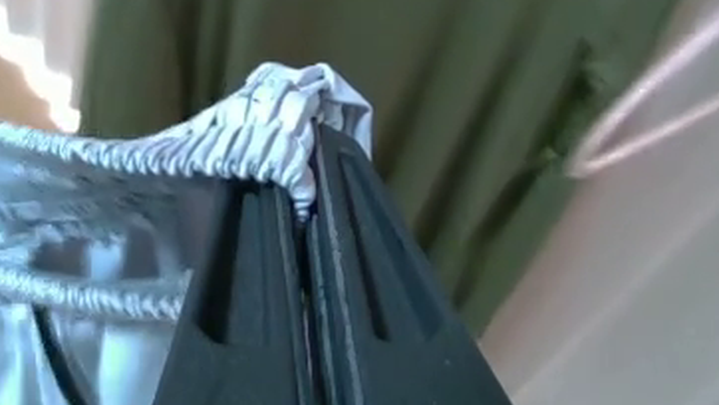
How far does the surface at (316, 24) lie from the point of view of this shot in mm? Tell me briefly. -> 438mm, roughly.
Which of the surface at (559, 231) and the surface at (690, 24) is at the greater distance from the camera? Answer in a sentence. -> That would be the surface at (559, 231).
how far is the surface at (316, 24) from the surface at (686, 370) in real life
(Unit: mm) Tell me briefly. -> Around 501mm.
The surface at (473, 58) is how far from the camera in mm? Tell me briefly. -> 476mm, roughly.
